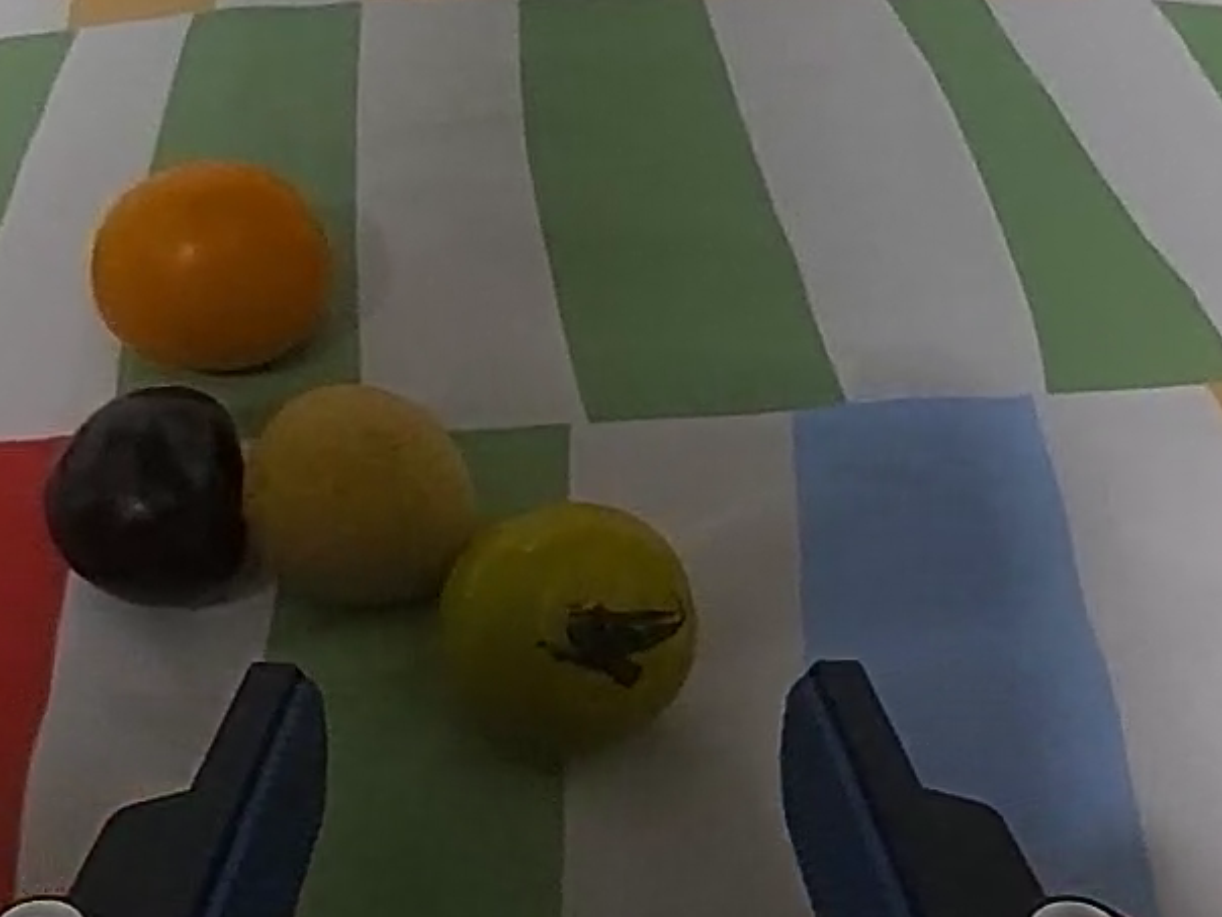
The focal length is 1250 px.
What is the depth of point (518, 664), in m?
0.13
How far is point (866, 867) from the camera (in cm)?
8.6
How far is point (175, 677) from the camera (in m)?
0.15
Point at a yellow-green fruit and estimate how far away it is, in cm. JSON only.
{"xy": [359, 505], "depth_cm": 14.6}
